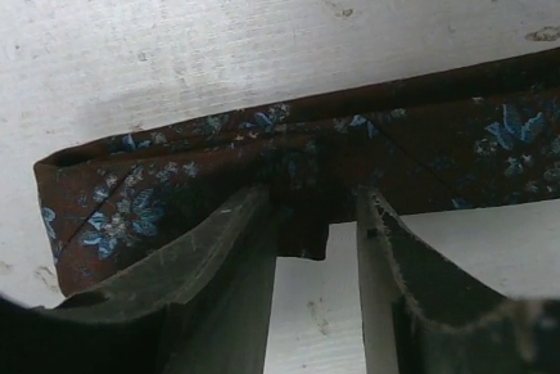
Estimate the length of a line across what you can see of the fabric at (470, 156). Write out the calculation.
Physical size ≈ 3.9 cm
Opposite edges: (454, 71), (480, 206)
Size in the image = sqrt((480 - 454)^2 + (206 - 71)^2) = 137 px
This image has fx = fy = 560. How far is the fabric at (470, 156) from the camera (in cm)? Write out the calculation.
Depth = focal length * physical size / size in the image = 560 * 3.9 / 137 = 15.9 cm
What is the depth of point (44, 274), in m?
0.185
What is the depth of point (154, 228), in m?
0.147
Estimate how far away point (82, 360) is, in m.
0.045
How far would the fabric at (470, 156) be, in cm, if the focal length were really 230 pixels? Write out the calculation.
Depth = focal length * physical size / size in the image = 230 * 3.9 / 137 = 6.5 cm
